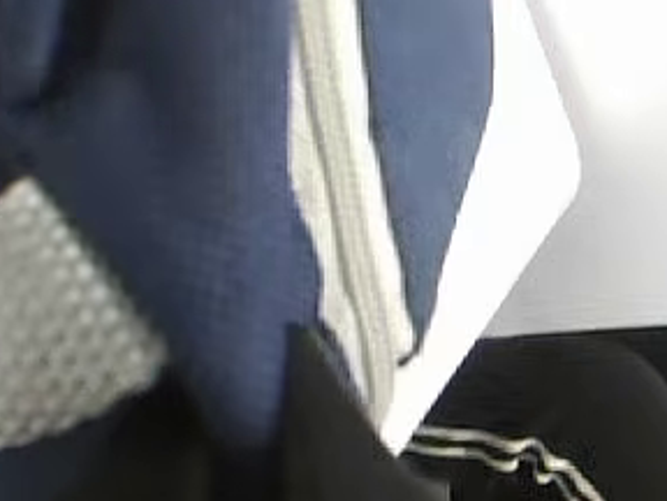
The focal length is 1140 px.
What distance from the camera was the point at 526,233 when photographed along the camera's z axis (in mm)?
684

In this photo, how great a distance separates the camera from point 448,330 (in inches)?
22.83

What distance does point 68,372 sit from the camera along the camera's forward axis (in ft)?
0.328

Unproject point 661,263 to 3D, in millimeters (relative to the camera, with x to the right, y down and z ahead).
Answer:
(228, 7, 832)

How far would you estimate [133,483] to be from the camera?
0.087m

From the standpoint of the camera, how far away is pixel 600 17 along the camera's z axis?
756 mm

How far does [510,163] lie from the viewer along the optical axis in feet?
2.241

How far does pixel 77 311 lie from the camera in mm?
100

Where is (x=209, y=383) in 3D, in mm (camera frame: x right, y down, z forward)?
(-11, 12, 105)

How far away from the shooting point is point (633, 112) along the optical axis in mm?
781

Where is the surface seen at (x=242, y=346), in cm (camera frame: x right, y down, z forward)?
(-0.8, 0.9, 10.3)

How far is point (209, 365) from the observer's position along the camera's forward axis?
10.2 cm
